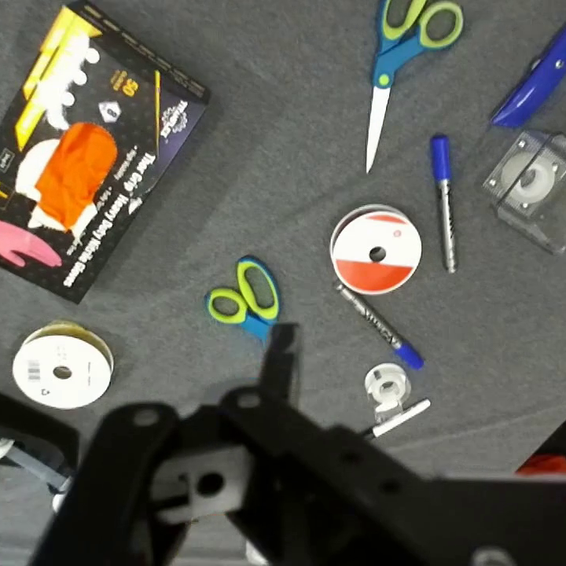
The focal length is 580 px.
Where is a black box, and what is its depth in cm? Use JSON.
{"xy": [104, 112], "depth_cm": 49.1}
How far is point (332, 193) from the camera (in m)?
0.63
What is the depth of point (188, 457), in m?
0.11
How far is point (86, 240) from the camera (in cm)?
54.6
